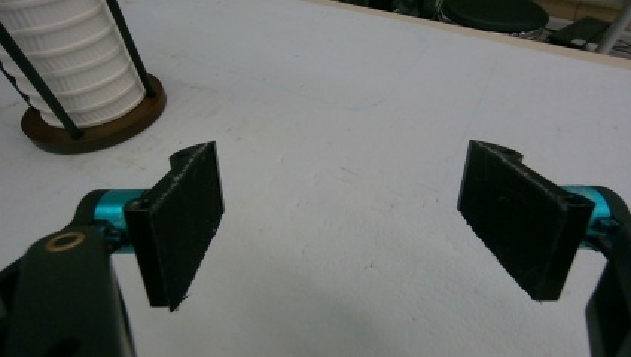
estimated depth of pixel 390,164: 22.5 centimeters.
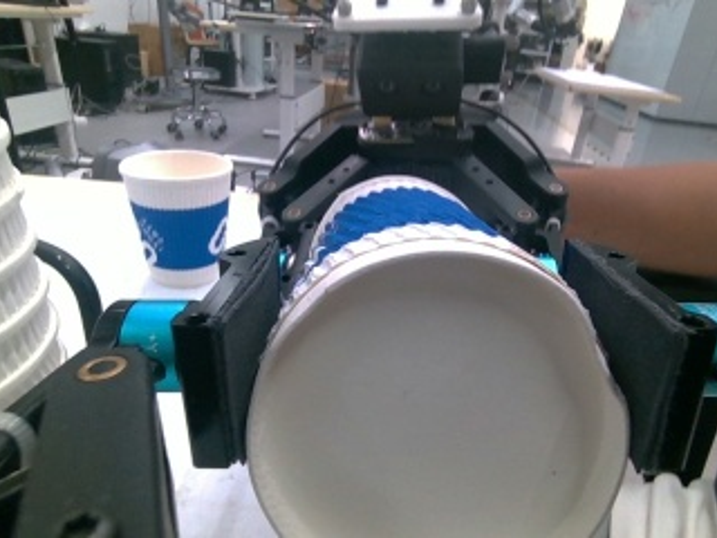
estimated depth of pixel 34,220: 48.2 centimeters.
